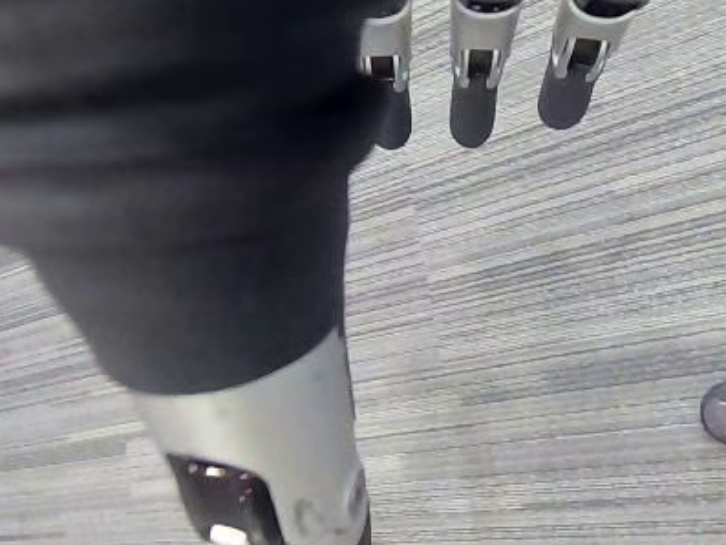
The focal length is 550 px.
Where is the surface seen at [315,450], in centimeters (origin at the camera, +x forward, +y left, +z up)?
(7.1, 0.6, -2.3)

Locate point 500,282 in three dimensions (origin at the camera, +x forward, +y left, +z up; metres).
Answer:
(0.607, -0.155, -0.011)

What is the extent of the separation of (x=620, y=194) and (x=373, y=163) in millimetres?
301

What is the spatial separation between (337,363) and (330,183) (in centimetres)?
2.6

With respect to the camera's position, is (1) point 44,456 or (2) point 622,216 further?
(1) point 44,456

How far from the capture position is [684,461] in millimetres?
504

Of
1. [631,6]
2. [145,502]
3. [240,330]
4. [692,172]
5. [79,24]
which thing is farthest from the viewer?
[145,502]

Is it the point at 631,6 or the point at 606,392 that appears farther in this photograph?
the point at 606,392

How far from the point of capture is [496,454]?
59.0 cm

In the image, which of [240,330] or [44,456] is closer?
[240,330]

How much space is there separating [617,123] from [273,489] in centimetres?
60.2

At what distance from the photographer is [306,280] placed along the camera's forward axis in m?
0.065

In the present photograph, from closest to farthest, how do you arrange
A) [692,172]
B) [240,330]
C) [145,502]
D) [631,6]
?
[240,330] → [631,6] → [692,172] → [145,502]

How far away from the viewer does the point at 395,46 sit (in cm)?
13.8

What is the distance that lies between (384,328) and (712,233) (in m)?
0.368

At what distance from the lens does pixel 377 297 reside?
68.1cm

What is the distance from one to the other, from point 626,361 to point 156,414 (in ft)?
1.826

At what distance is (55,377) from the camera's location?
3.165ft

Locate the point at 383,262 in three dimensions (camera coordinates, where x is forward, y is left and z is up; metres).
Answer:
(0.683, -0.026, 0.013)

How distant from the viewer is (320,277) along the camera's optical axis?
67 mm

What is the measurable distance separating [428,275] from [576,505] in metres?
0.292

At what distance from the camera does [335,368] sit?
0.074 meters

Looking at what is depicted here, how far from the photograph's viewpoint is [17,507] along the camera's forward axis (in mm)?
979
